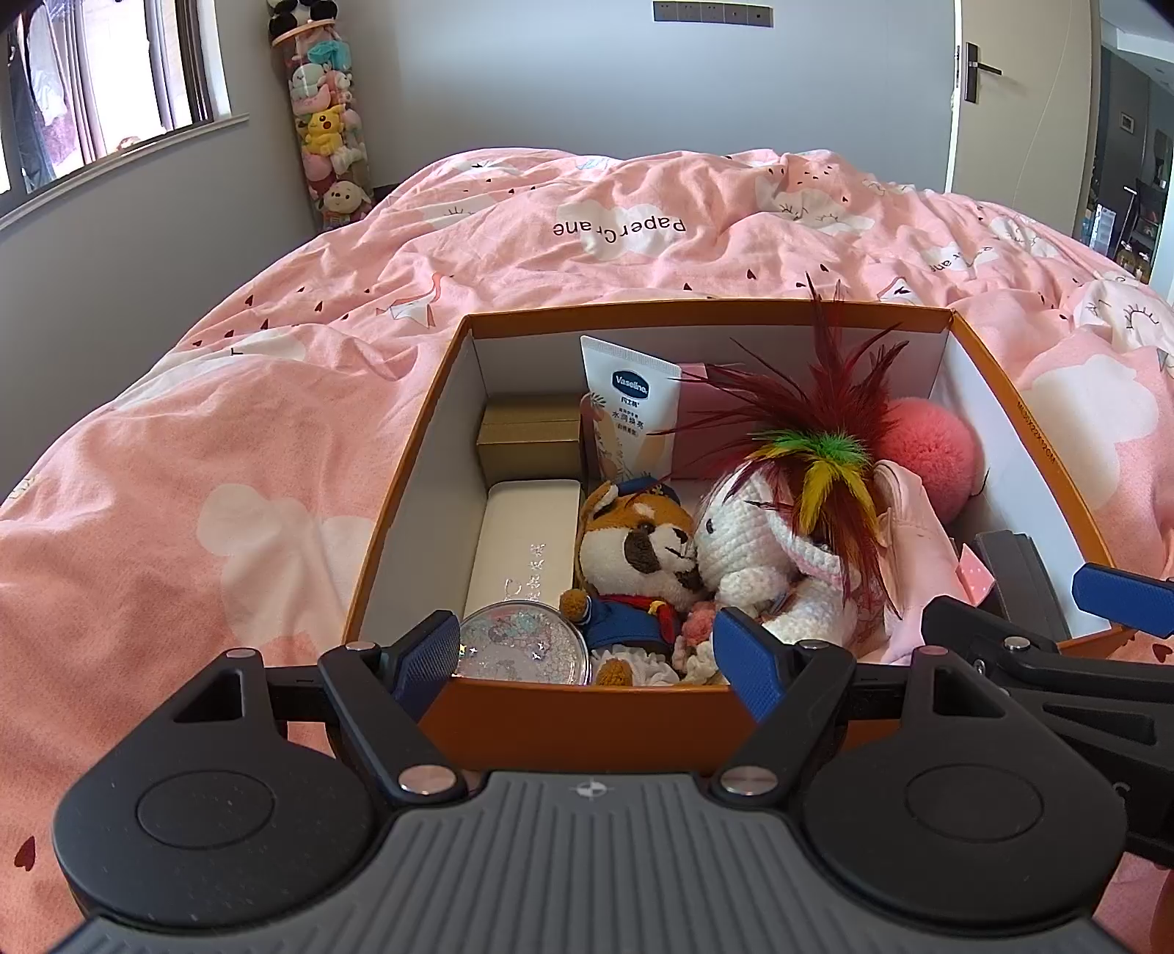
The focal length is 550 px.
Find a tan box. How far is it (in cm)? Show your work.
Location: (533, 441)
Edges: (476, 446), (579, 434)
Apparent span = sqrt((579 - 476)^2 + (446 - 434)^2) = 104 px
Actual span ≈ 5.9 cm
Depth = focal length * actual span / apparent span = 550 * 5.9 / 104 = 31.2 cm
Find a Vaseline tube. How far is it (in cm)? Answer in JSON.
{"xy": [635, 412], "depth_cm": 28.0}
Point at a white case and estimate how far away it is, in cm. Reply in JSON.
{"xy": [525, 544], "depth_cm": 29.1}
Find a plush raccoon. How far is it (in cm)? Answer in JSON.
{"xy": [639, 544], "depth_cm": 24.7}
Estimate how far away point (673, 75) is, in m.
1.579
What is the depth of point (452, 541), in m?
0.270
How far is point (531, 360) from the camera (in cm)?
31.9
